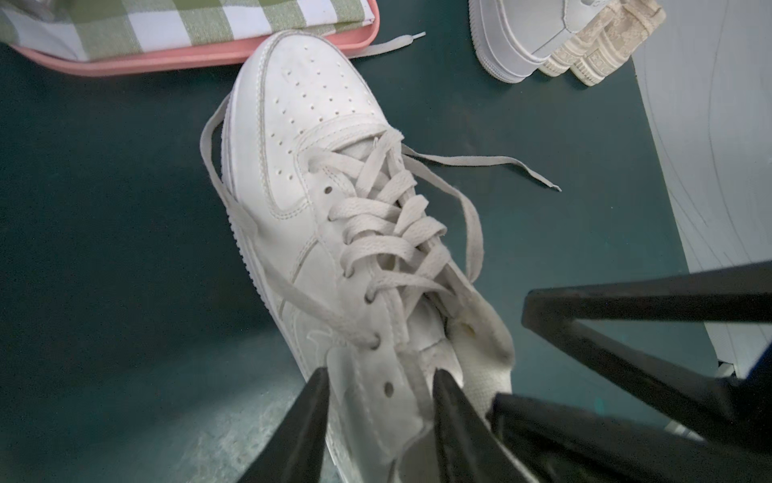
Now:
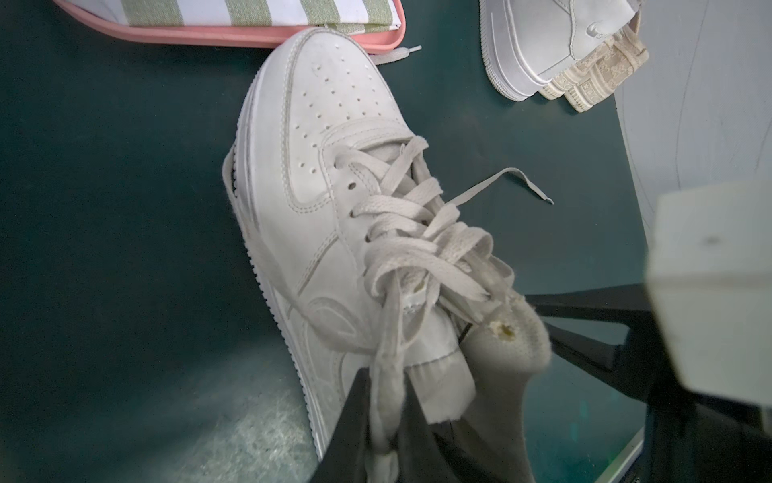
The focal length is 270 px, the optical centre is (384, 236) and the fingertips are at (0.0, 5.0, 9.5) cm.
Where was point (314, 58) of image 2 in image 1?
[283, 63]
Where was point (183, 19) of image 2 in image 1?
[141, 47]
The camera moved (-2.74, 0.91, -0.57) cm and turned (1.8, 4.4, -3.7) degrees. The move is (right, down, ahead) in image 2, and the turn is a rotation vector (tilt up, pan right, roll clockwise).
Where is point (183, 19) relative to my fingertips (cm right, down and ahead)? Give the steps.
Same point in image 1: (141, 47)
Lens distortion: small
With the camera's turn undone = (141, 47) rotated by (-1.8, -4.4, 3.7) degrees = (121, 29)
Shift in x = 121 − 183 = -62 px
Pixels from centre = 121 − 384 = -263 px
Depth = (focal length × move right − pixels from centre × move ahead) ÷ shift = (270 × (-2.74) − (-263) × (-0.57)) ÷ (-62) = (-739.8 − 149.91) ÷ (-62) = -889.71 ÷ (-62) = 14.4 cm
Right of the camera ≈ -10.8 cm
Down from the camera ≈ -10.9 cm
Offset = (right, down, depth) − fingertips = (-10.8, -10.9, 14.4) − (0.0, 5.0, 9.5) = (-10.8, -15.9, 4.9) cm
Would closing now pinch that exact spot? no
